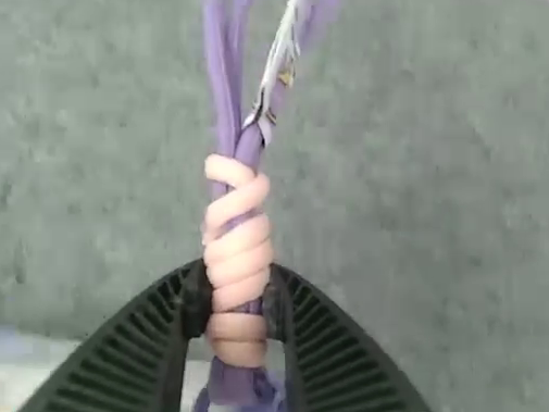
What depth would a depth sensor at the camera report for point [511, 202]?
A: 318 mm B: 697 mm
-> A
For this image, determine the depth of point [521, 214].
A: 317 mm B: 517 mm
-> A
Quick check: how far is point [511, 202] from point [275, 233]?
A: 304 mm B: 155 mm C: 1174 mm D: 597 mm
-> B
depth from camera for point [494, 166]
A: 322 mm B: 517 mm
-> A
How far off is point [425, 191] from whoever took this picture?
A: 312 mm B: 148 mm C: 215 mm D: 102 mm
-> A
